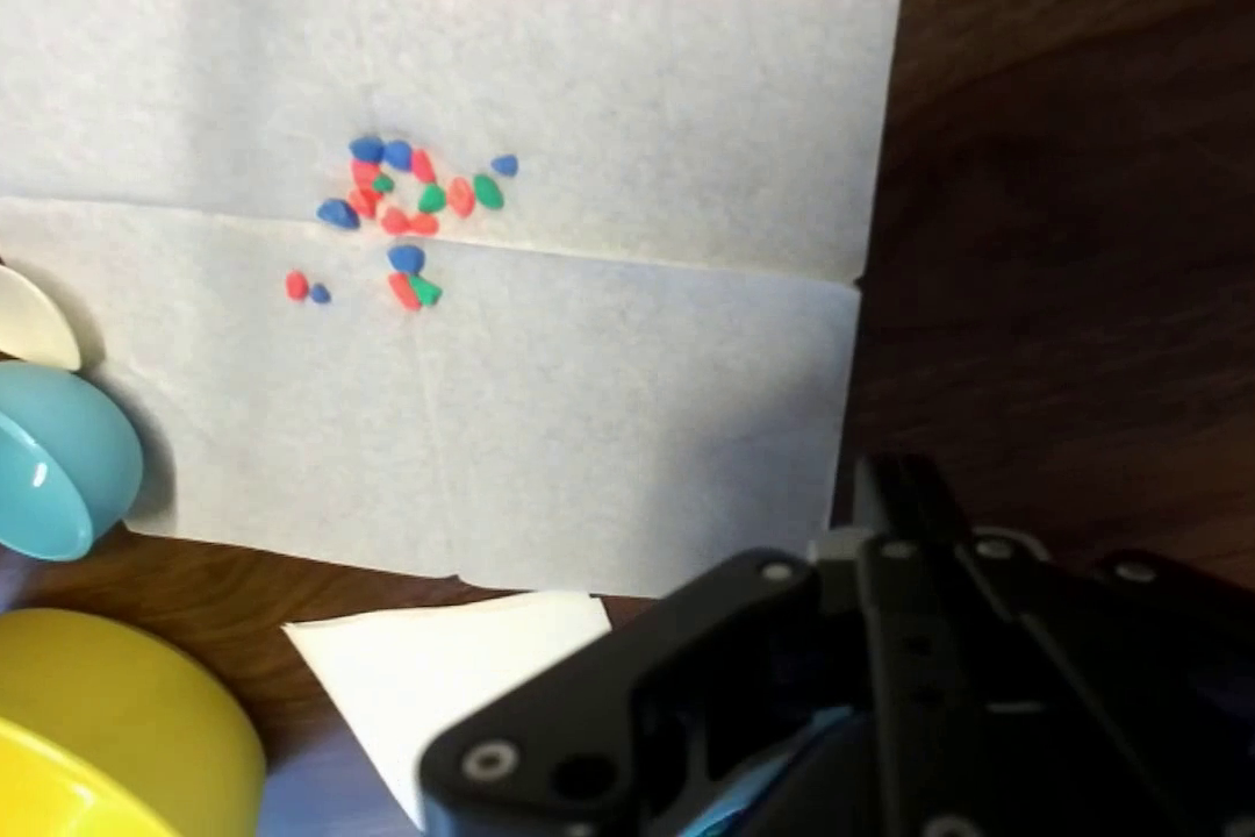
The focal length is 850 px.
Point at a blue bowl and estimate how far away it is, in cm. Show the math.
Location: (63, 440)
Opposite edges: (66, 371), (66, 559)
Apparent size = 559 - 371 = 188 px
Actual size ≈ 5.6 cm
Depth = focal length · actual size / apparent size = 850 · 5.6 / 188 = 25.3 cm
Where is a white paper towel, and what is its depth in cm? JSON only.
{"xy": [682, 114], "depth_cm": 19.9}
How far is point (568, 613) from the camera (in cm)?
28.6
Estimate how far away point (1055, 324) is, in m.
0.213
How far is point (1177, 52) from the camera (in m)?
0.179
